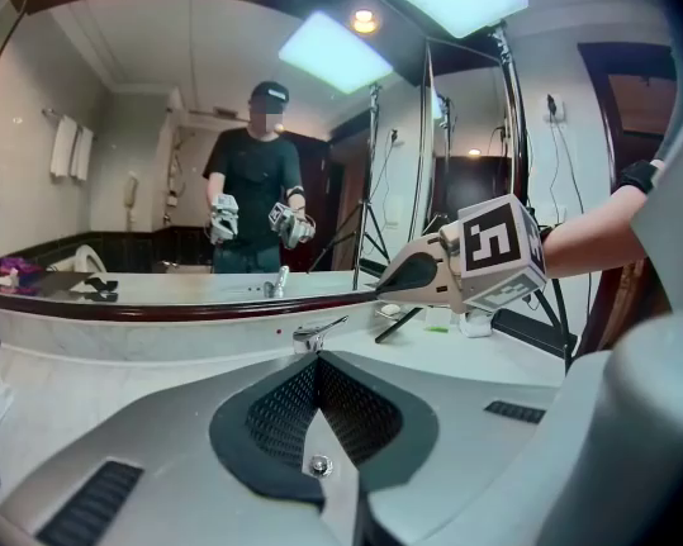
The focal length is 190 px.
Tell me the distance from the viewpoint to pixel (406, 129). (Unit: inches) Maybe 35.5in.
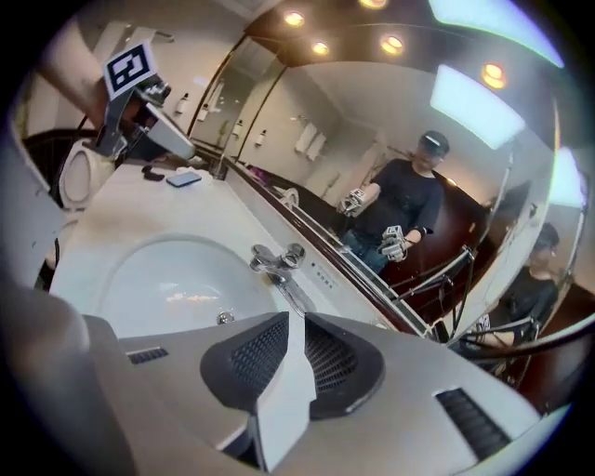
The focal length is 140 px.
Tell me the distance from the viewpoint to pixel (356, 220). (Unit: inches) Maybe 38.6in.
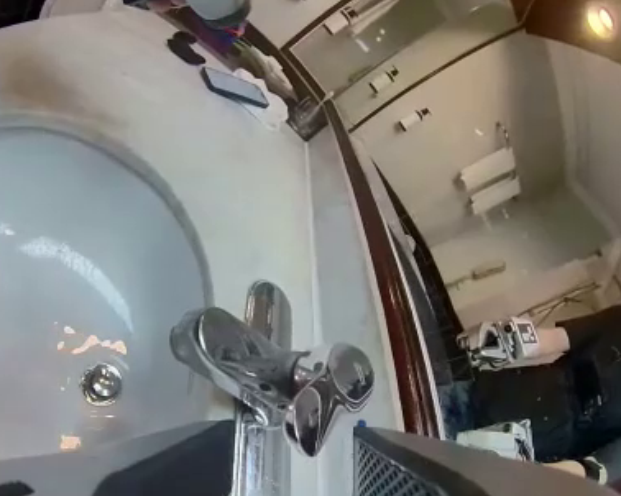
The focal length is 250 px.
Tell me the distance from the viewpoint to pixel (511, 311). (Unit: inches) Maybe 59.0in.
